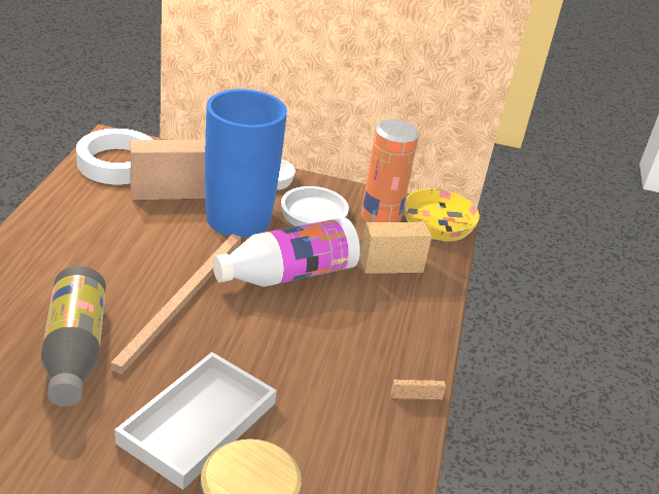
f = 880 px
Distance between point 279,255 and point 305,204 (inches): 7
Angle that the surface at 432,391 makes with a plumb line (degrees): 1
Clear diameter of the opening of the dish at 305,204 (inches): 3
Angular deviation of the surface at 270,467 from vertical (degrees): 90
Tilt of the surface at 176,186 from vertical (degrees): 0
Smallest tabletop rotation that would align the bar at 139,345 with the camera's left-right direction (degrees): 67
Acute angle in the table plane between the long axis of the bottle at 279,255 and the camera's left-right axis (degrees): 27
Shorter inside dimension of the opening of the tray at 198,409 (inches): 3
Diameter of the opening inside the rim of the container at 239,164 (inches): 3
